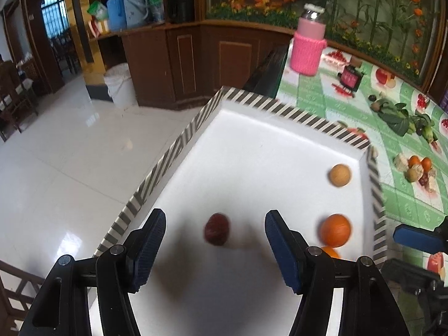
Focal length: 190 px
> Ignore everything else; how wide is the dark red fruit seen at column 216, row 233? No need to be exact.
I'd estimate 2 cm.
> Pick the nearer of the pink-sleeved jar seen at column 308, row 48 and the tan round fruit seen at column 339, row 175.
Going with the tan round fruit.
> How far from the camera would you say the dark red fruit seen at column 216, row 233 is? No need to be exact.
I'd estimate 14 cm.
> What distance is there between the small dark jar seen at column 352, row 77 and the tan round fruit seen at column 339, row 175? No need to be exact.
I'd say 36 cm.
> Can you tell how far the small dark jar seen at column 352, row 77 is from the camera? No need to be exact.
Close to 35 cm.
